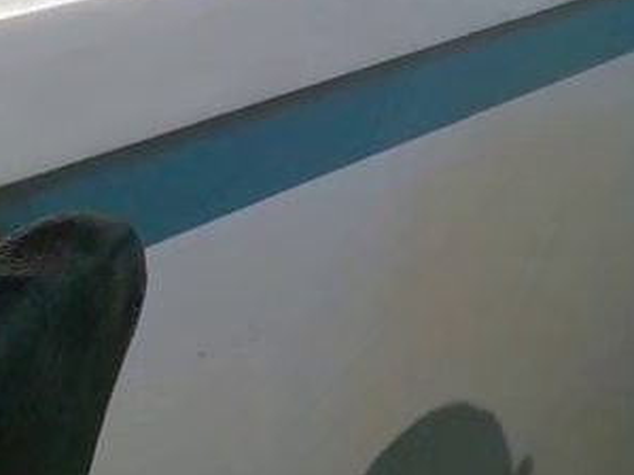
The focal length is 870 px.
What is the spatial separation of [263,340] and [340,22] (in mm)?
118

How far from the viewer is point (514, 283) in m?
0.367

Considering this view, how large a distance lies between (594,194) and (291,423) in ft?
0.527

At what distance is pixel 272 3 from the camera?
189 millimetres

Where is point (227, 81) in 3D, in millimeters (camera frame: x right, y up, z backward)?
(-20, 35, -192)

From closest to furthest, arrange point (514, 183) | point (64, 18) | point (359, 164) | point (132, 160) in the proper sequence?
1. point (64, 18)
2. point (132, 160)
3. point (359, 164)
4. point (514, 183)

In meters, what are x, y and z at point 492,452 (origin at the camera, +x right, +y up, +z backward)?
(0.092, -0.112, -0.454)

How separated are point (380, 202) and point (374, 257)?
23 millimetres

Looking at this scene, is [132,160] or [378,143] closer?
[132,160]

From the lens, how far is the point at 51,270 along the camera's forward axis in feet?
0.271

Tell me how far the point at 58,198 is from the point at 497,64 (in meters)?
0.147

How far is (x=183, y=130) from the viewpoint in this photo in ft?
0.712

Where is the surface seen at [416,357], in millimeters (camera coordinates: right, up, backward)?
(40, -48, -349)

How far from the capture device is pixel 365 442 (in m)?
0.363

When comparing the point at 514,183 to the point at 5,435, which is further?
the point at 514,183

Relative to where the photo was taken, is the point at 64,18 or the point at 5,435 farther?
the point at 64,18

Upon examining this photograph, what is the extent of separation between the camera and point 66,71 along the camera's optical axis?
0.169 m

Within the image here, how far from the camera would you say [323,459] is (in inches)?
13.71

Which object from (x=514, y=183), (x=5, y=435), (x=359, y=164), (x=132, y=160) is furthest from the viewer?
(x=514, y=183)

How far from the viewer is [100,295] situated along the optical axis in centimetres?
8.9

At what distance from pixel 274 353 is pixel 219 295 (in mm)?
42

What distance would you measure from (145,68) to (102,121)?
14 millimetres

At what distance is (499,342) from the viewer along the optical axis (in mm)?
389
